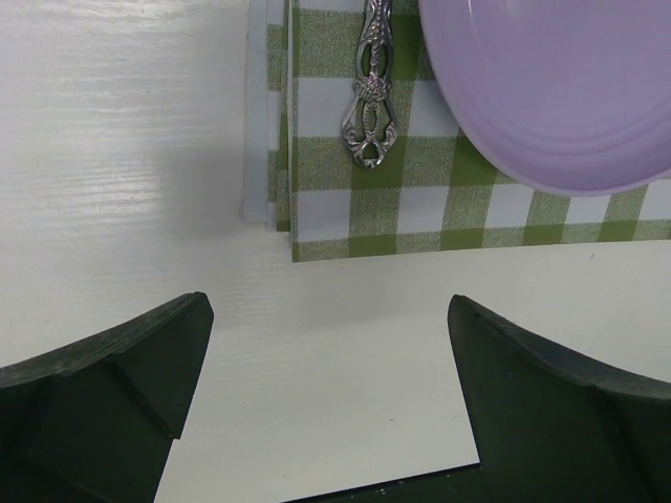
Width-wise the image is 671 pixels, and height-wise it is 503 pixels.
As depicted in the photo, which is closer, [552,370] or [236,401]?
[552,370]

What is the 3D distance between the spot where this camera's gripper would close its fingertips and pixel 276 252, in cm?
6.0

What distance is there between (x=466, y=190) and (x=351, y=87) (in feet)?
0.254

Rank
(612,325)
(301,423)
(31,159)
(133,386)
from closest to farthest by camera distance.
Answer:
1. (133,386)
2. (31,159)
3. (301,423)
4. (612,325)

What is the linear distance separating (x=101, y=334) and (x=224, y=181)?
94 millimetres

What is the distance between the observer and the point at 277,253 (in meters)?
0.200

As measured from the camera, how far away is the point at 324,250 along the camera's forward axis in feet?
0.656

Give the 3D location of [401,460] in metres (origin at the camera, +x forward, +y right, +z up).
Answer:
(0.305, 0.046, -0.153)

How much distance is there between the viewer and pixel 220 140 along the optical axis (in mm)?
170

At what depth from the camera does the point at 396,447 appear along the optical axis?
0.296 meters

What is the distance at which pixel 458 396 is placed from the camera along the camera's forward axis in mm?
284

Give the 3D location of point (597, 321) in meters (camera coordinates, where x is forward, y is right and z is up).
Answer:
(0.278, 0.176, -0.045)

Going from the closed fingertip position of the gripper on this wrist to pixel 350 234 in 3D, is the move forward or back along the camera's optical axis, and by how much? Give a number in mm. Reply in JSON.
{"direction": "forward", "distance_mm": 51}

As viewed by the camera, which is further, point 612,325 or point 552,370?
point 612,325

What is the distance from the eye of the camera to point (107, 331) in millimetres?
102

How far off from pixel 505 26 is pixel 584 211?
114 millimetres

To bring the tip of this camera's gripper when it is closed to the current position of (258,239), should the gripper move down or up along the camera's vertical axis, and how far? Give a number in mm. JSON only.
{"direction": "up", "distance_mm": 24}

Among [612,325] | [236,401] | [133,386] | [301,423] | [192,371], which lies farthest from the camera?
[612,325]

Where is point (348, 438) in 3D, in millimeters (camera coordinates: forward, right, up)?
(279, 6, -125)

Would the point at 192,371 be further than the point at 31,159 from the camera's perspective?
No

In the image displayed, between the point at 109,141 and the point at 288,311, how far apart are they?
11.4 cm

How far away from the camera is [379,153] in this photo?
0.184 m

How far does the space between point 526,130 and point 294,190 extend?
11.1 cm

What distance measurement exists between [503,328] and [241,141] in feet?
0.413

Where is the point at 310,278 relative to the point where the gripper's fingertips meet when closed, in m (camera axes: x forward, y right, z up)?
(0.062, -0.010, 0.005)

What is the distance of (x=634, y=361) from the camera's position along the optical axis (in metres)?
0.311

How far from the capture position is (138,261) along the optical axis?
18.6 centimetres
